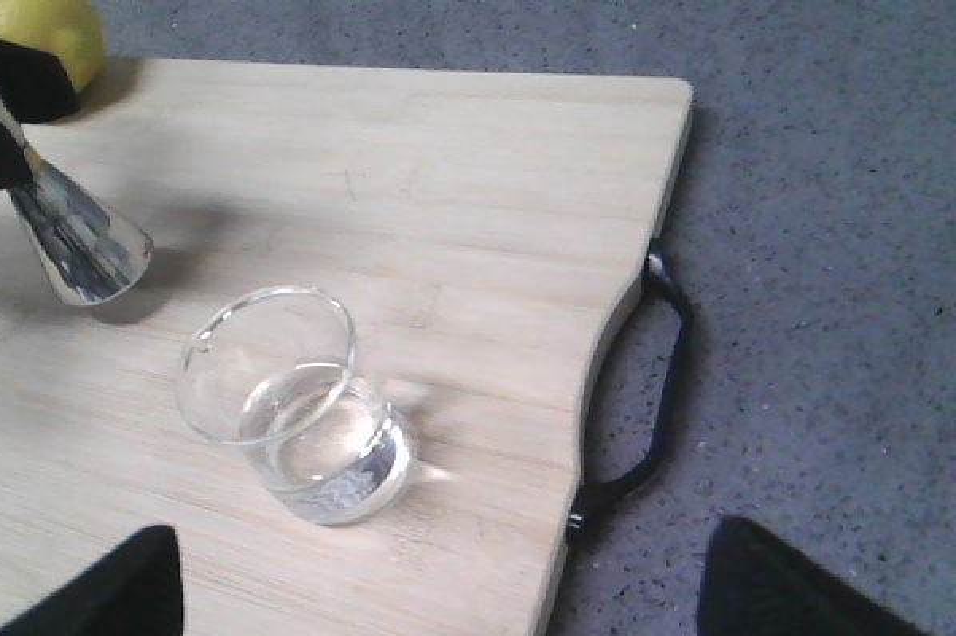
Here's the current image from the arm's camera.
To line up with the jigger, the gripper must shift left.
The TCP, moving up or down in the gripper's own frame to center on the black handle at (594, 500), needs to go 4.5 cm down.
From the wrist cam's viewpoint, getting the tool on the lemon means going up.
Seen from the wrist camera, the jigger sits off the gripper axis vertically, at 0.9 cm up.
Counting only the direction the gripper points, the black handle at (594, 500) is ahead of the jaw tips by 9.8 cm.
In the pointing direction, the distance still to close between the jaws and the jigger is 18.5 cm.
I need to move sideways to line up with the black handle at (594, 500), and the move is 4.2 cm right.
